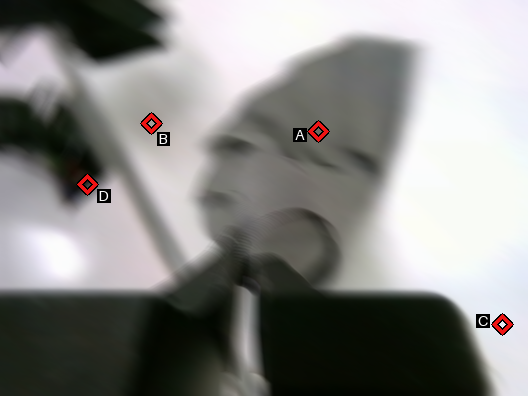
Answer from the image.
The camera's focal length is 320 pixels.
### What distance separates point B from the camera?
54.8 cm.

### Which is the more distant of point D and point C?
Point D.

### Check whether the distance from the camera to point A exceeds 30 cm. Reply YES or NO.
YES.

